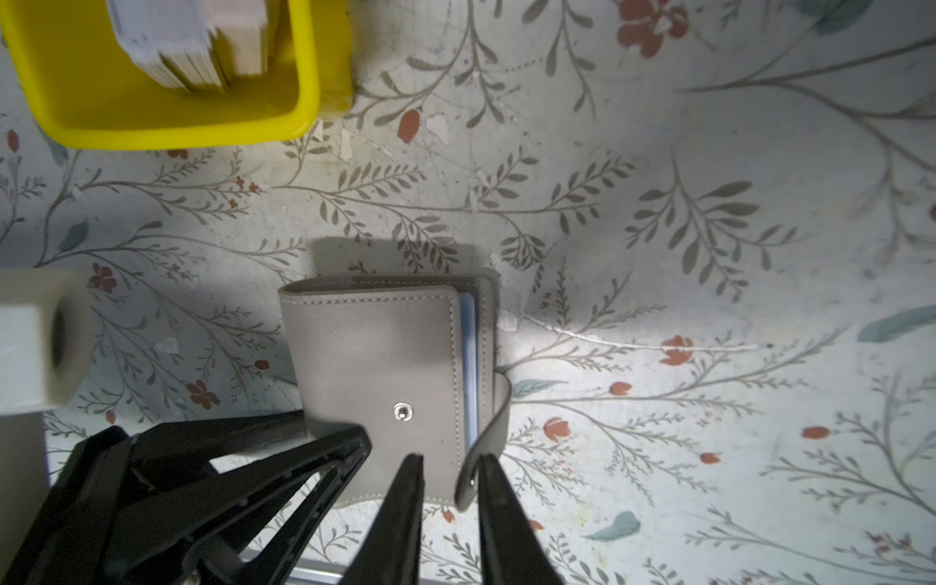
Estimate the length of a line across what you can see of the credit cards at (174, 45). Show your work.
Actual size ≈ 3.7 cm
Opposite edges: (119, 45), (268, 45)
Apparent size = 268 − 119 = 149 px
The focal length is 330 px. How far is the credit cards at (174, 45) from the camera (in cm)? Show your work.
Depth = focal length × actual size / apparent size = 330 × 3.7 / 149 = 8.2 cm
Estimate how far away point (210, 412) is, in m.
0.185
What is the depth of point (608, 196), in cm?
11.4
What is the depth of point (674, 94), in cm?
10.2
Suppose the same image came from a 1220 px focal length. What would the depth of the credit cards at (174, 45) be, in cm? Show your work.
Depth = focal length × actual size / apparent size = 1220 × 3.7 / 149 = 30.3 cm
